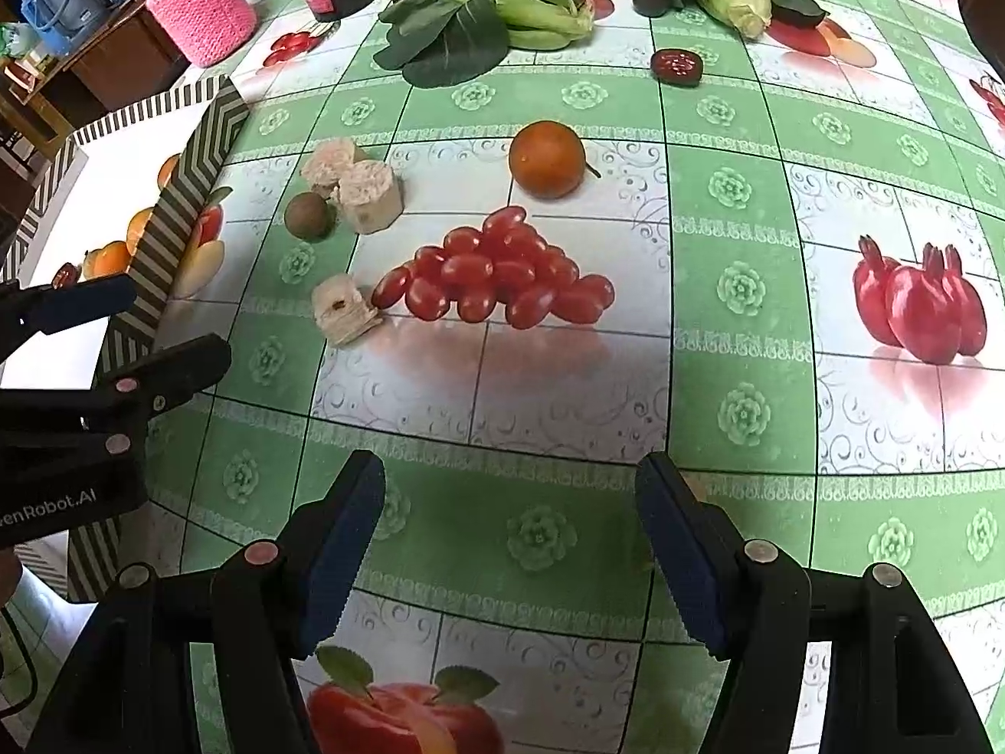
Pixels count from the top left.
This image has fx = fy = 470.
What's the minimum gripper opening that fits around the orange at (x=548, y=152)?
3.0 cm
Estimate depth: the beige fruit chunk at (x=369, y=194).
18.7 cm
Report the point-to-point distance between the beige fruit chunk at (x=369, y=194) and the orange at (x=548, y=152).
7.6 cm
